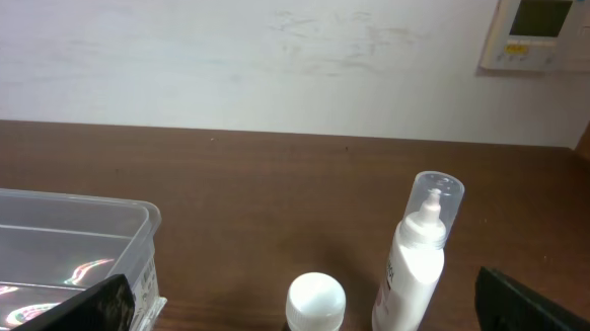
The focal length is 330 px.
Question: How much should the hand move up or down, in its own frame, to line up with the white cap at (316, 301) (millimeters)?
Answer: Down by 53 millimeters

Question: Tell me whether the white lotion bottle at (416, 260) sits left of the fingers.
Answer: No

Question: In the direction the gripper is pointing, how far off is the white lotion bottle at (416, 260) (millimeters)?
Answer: ~97 millimeters

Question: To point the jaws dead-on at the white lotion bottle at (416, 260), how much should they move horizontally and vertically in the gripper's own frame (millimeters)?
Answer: Right by 81 millimeters, down by 69 millimeters

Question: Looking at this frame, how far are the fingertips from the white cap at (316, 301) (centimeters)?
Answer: ~7.3 centimeters

